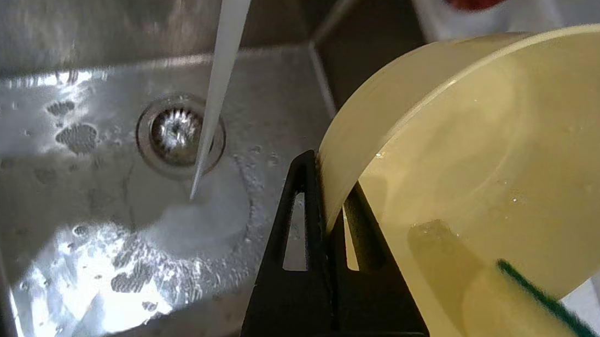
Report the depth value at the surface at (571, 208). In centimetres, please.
15.5cm

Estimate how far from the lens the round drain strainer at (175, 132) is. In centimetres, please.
47.6cm

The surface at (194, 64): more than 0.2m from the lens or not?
yes

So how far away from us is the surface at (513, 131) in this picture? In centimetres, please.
16.5cm

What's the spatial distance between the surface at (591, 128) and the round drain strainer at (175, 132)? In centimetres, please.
43.6cm

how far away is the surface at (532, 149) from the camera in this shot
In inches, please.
6.5in

